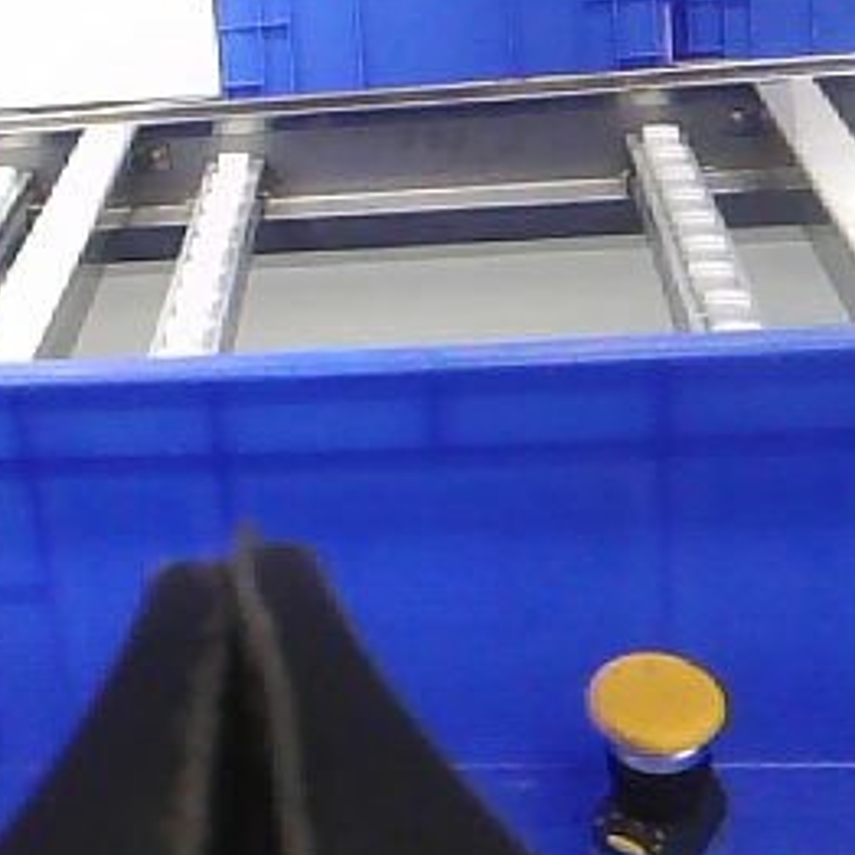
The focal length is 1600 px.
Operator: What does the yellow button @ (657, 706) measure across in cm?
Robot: 3.8 centimetres
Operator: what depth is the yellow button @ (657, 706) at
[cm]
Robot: 46.8 centimetres
